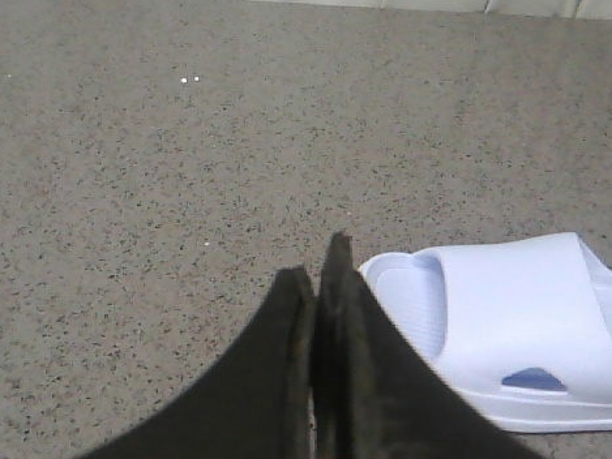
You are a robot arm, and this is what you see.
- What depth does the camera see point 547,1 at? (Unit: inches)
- 26.9 inches
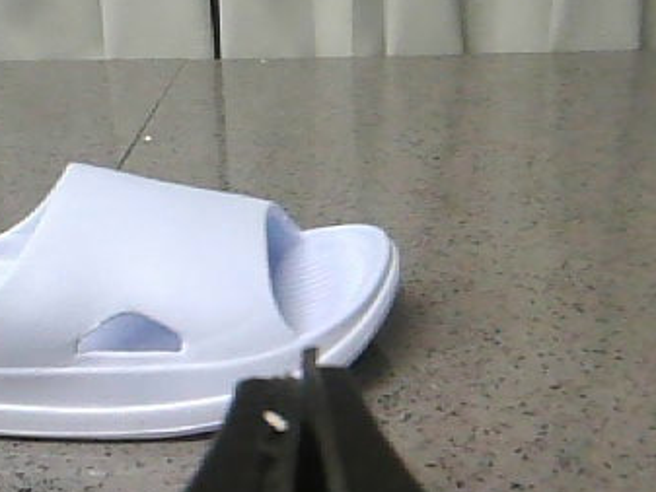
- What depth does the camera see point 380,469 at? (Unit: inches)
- 3.6 inches
